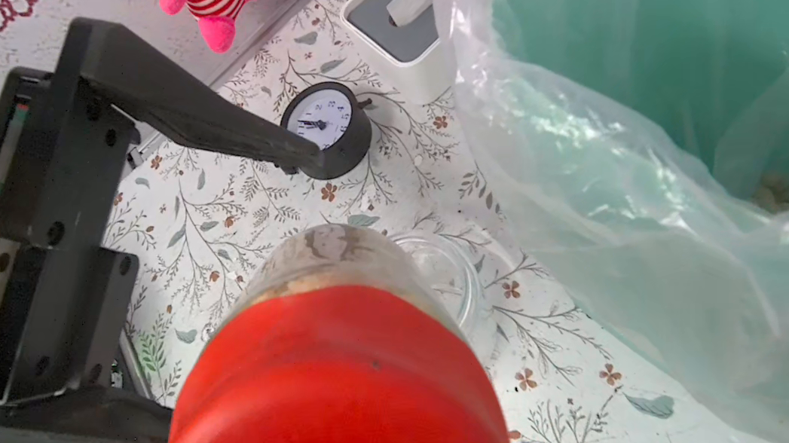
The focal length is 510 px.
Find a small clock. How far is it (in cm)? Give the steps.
Pixel: (325, 117)
Edges: (314, 85), (350, 169)
Apparent size = sqrt((350 - 314)^2 + (169 - 85)^2) = 91 px
True size ≈ 9.4 cm
Distance from the camera = focal length * true size / apparent size = 510 * 9.4 / 91 = 52.7 cm
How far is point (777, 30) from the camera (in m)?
0.289
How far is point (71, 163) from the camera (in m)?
0.159
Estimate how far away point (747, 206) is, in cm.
12.5
